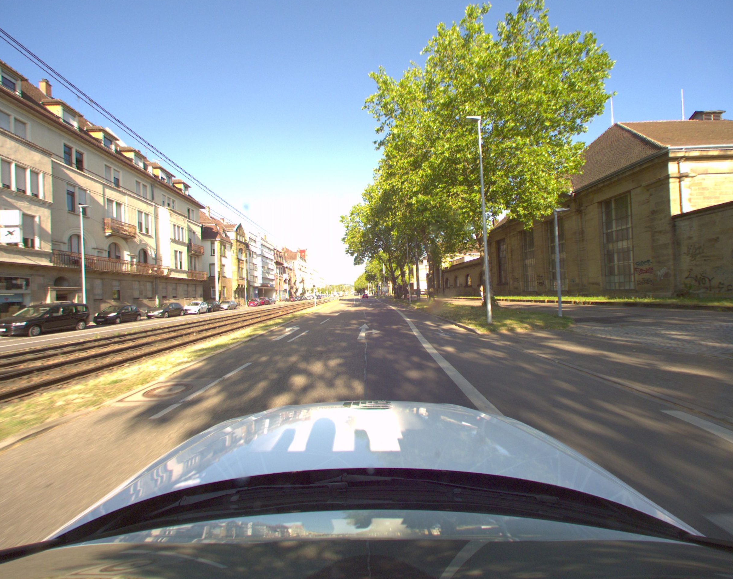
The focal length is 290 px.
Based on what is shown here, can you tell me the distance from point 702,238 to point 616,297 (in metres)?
4.76

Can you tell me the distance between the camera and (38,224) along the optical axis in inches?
806

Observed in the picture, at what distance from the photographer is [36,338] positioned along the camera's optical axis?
16.4m

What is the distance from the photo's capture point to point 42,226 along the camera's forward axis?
20.8 metres

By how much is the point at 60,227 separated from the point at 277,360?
2785cm

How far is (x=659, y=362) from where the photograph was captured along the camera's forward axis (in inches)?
234

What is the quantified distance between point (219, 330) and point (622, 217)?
25.9 m

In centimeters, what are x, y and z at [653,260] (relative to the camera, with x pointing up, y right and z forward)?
(167, 1678, 1745)

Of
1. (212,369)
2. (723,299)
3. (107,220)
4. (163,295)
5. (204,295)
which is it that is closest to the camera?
(212,369)

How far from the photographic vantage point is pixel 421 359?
7.02 m

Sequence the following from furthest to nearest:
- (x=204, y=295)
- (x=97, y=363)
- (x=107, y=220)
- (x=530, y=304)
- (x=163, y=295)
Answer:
(x=204, y=295)
(x=163, y=295)
(x=107, y=220)
(x=530, y=304)
(x=97, y=363)

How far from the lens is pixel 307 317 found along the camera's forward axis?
21.6 meters

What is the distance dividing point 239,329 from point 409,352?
10.1 meters

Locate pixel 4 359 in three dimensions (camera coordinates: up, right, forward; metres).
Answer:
(-2.05, -10.68, 8.53)

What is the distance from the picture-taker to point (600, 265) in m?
21.2

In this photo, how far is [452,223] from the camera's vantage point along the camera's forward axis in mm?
15956

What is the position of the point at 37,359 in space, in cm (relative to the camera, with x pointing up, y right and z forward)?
(-191, -910, 801)

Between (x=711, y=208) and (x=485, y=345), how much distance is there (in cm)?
1534

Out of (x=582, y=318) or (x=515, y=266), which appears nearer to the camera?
(x=582, y=318)

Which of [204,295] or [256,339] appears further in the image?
[204,295]

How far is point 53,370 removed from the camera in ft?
23.0

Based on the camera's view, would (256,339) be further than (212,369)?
Yes

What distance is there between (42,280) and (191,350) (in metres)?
23.0
